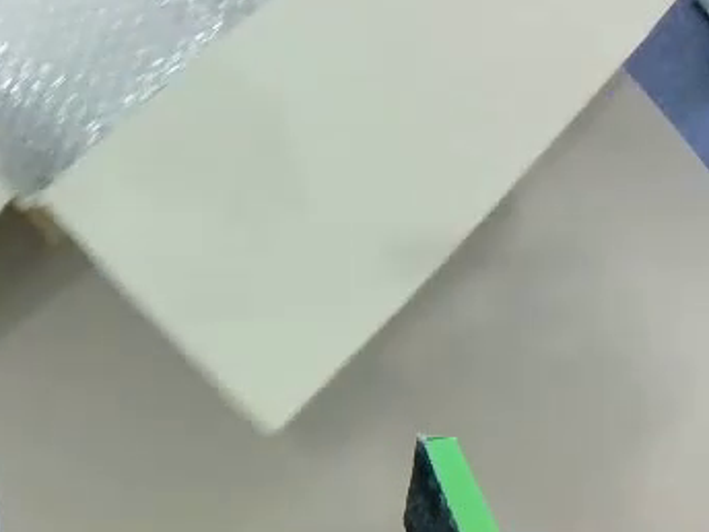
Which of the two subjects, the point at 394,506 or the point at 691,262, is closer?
the point at 394,506

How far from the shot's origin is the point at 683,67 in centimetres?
169.5

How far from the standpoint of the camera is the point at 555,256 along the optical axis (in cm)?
46.7

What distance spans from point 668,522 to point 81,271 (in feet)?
1.37

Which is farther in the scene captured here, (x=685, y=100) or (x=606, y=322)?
(x=685, y=100)

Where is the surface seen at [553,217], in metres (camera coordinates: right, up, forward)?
(0.129, 0.031, 0.472)

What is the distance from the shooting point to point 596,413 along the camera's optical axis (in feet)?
1.52

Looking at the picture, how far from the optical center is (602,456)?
46.0 cm

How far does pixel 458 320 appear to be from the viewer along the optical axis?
44.1 centimetres

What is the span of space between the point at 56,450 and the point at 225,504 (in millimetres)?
96

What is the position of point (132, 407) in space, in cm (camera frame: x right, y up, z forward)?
(-11.6, -7.5, 37.7)

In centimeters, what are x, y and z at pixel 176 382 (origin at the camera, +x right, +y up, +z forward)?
(-9.4, -6.2, 38.6)

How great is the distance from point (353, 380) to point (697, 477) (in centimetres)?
27.1

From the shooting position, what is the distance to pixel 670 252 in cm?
50.0

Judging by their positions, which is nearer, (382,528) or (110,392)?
(110,392)

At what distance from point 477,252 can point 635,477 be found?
189mm

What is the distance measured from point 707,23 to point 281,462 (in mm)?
1830

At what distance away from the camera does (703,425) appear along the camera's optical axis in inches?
19.31

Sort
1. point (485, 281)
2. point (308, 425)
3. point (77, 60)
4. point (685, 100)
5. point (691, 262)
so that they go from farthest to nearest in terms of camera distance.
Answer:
point (685, 100) → point (691, 262) → point (485, 281) → point (308, 425) → point (77, 60)

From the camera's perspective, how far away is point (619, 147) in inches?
19.62

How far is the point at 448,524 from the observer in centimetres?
12.4

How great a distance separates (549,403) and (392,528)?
0.12 meters

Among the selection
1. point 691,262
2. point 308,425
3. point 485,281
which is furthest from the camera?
point 691,262
